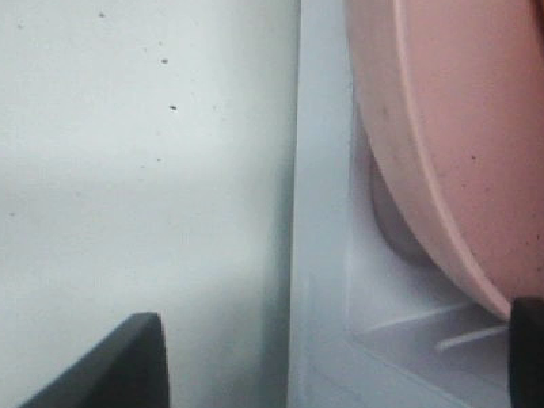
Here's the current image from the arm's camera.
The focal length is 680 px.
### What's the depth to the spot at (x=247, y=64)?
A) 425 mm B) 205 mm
B

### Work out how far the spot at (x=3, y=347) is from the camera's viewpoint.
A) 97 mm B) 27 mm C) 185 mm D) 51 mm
C

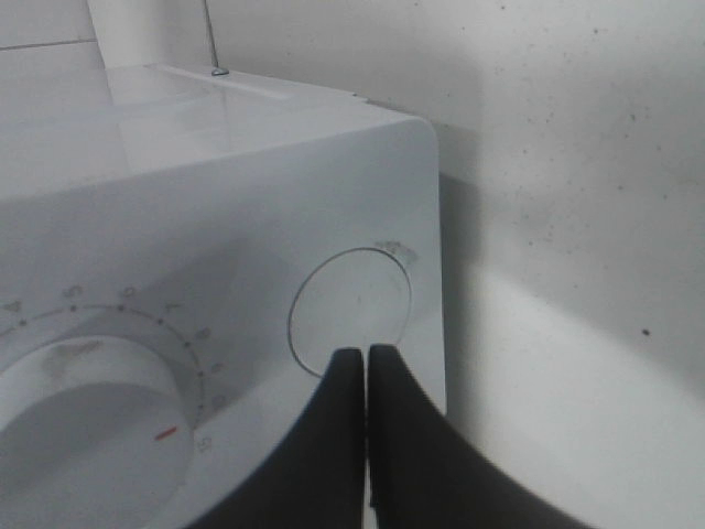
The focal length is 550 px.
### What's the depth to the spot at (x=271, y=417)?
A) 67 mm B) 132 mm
B

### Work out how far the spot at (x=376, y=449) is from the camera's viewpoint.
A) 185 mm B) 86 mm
B

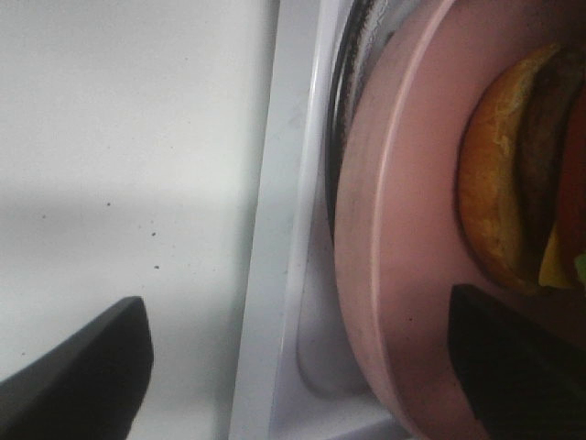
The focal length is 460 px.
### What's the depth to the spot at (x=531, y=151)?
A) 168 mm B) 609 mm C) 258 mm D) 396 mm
A

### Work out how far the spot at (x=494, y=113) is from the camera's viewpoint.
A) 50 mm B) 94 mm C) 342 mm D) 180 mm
D

